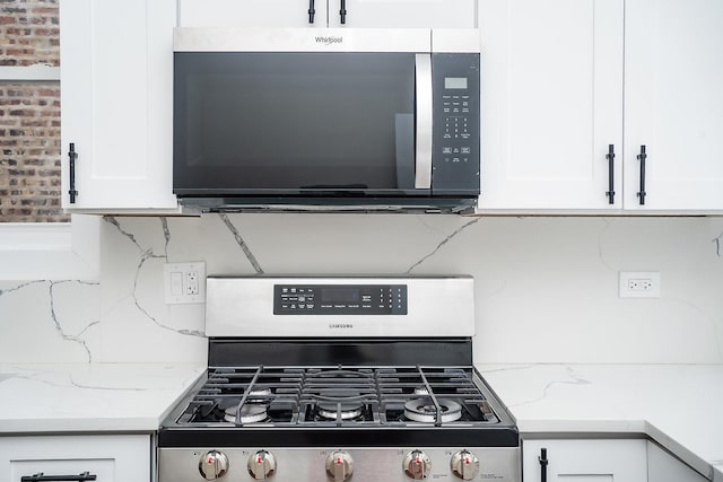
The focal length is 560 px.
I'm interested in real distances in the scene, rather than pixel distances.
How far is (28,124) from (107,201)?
2.17 ft

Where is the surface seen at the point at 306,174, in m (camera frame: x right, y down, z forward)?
(-0.14, -0.17, 1.46)

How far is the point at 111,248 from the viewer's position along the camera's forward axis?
6.02ft

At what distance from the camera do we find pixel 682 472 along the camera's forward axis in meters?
1.14

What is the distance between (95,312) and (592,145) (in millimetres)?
1608

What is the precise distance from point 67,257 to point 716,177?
1.98 metres

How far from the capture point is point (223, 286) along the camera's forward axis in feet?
5.74

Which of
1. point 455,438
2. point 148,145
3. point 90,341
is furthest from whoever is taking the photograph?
point 90,341

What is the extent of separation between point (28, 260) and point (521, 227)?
1.63 m

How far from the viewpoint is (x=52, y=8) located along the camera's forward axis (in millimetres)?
1893

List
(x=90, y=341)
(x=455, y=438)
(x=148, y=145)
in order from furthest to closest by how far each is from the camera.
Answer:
(x=90, y=341)
(x=148, y=145)
(x=455, y=438)

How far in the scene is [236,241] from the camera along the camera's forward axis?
1839 millimetres

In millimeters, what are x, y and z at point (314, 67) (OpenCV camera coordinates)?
(-123, -455, 1461)

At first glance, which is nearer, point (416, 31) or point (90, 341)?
point (416, 31)

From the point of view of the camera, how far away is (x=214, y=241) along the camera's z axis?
1.84m

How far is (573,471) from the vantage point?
1.29 metres

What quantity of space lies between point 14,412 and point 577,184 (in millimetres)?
1510

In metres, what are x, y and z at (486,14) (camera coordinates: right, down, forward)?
(0.34, -0.62, 1.52)

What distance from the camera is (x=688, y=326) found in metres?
1.85

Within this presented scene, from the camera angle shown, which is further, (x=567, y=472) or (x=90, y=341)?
(x=90, y=341)

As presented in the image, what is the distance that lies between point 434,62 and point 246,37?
0.49 metres

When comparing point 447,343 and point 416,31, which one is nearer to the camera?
point 416,31

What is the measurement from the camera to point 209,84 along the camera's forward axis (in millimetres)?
1454
